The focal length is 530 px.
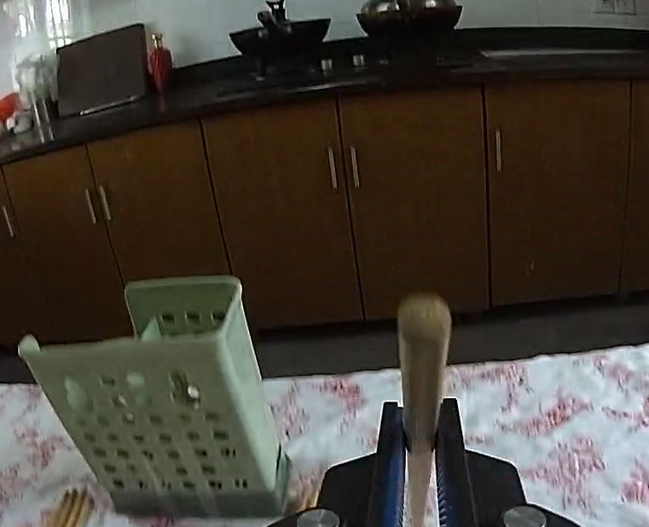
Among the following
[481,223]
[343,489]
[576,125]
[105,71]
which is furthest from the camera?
[105,71]

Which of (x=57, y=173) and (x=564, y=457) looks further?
(x=57, y=173)

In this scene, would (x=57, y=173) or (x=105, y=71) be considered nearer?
(x=57, y=173)

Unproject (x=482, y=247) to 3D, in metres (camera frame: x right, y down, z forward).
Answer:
(0.426, -0.046, 1.405)

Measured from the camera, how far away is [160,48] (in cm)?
174.0

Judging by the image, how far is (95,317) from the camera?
1647mm

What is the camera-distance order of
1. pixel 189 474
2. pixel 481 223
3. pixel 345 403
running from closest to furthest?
pixel 189 474, pixel 345 403, pixel 481 223

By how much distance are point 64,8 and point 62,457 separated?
2.004 m

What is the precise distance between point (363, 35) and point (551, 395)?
159.3cm

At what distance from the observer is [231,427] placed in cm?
27.0

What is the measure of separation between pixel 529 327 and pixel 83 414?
1381 millimetres

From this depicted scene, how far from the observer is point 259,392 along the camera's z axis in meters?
0.298

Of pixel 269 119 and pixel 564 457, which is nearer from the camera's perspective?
pixel 564 457

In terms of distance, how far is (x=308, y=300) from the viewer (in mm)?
1531

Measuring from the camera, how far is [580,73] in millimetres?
1172

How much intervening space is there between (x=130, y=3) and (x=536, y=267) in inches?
66.91

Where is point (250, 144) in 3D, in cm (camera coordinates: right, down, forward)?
(-19.7, -30.4, 135.7)

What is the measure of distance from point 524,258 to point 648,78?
60.9cm

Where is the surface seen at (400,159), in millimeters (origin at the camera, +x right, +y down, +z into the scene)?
(187, -264, 1328)

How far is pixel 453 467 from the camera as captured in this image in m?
0.088

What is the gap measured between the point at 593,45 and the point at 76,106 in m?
1.905

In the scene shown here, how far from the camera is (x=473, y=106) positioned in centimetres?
125.0

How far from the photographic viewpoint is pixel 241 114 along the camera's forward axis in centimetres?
132.7
